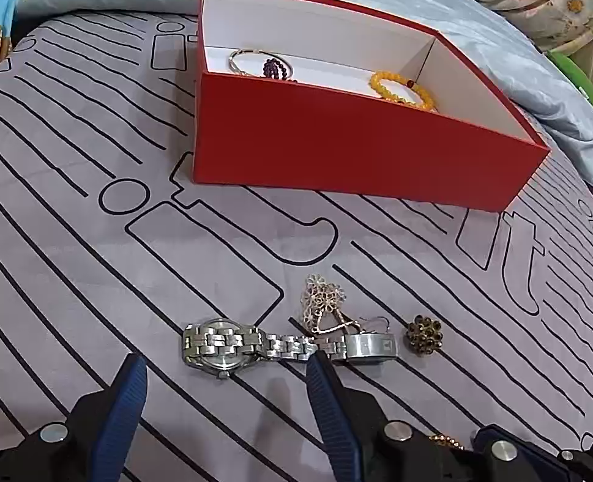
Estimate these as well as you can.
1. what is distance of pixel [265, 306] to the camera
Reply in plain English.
Around 16.2 centimeters.
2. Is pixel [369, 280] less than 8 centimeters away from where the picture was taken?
No
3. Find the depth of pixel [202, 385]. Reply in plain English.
13.4 centimeters from the camera.
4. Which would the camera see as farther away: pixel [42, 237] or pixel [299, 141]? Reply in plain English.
It's pixel [299, 141].
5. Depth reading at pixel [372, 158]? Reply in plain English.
Somewhere near 19.8 centimeters.
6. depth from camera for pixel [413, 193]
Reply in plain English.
22.8 centimeters, roughly.
